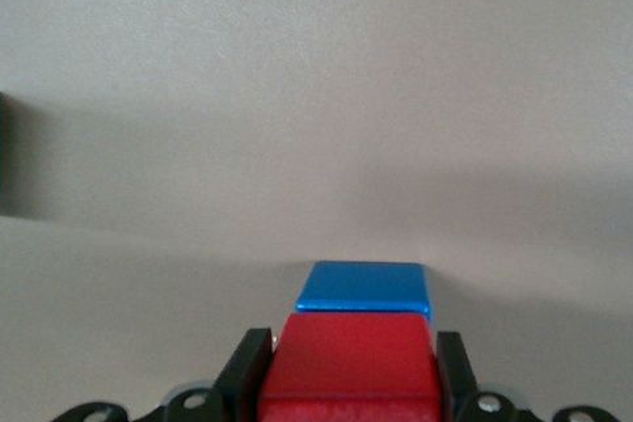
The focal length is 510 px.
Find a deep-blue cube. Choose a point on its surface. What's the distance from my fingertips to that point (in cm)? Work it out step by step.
Where the fingertips would meet: at (357, 359), depth ≈ 16.4 cm
Deep-blue cube: at (340, 285), depth ≈ 20.9 cm
Forward = object depth − fingertip depth = 20.9 − 16.4 = 4.5 cm
Right of the fingertips ≈ -1.0 cm
Down from the fingertips ≈ -1.4 cm
Total distance = √(forward² + right² + down²) = √(4.5² + (-1.0)² + (-1.4)²) = 4.8 cm
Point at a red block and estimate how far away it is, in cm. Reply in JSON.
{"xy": [351, 389], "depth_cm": 13.8}
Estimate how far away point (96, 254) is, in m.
0.234
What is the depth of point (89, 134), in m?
0.226
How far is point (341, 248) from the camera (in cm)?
23.1
